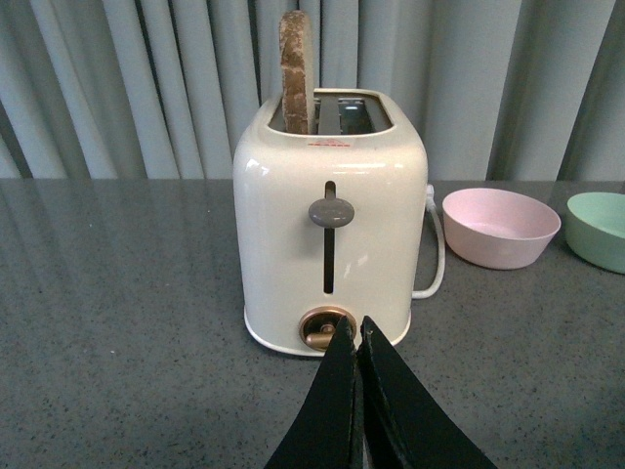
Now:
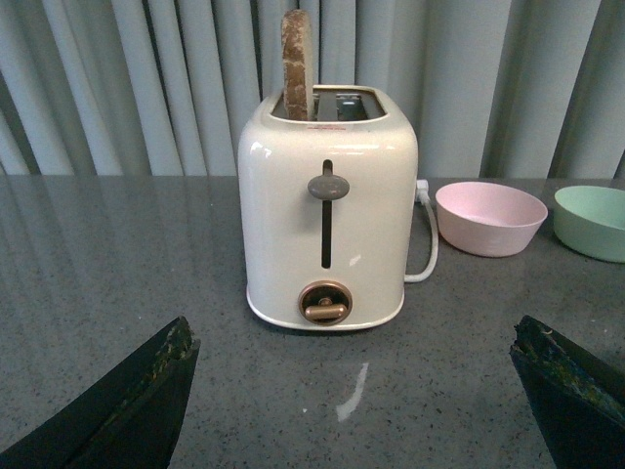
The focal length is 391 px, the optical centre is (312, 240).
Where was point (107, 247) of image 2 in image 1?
[99, 259]
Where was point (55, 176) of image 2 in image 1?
[47, 180]
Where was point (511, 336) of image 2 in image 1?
[524, 360]
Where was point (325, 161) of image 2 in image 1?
[328, 182]
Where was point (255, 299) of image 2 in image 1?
[253, 322]
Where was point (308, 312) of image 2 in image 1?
[309, 339]
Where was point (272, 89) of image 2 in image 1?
[271, 90]
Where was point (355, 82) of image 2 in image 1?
[358, 82]
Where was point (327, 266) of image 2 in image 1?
[330, 291]
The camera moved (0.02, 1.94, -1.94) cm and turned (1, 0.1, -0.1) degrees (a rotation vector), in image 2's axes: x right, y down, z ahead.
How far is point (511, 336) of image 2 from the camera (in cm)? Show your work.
Same point in image 1: (524, 360)
Lens distortion: small
Without the rotation = (524, 360) rotated by (-1, -0.1, 0.1) degrees = (524, 368)
Disparity in y = 368 - 336 = 32 px
Pixels from centre = 368 - 240 = 128 px
Depth = (focal length * move down - pixels from centre * move ahead) / disparity = (391 * 1.94 - 128 * (-1.94)) / 32 = (758.54 - (-248.32)) / 32 = 1006.86 / 32 = 31.5 cm
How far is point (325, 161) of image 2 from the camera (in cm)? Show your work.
Same point in image 1: (328, 182)
Lens distortion: small
Without the rotation = (328, 182) rotated by (-1, -0.1, 0.1) degrees = (327, 189)
Disparity in y = 189 - 161 = 28 px
Pixels from centre = 189 - 240 = -51 px
Depth = (focal length * move down - pixels from centre * move ahead) / disparity = (391 * 1.94 - (-51) * (-1.94)) / 28 = (758.54 - 98.94) / 28 = 659.6 / 28 = 23.6 cm
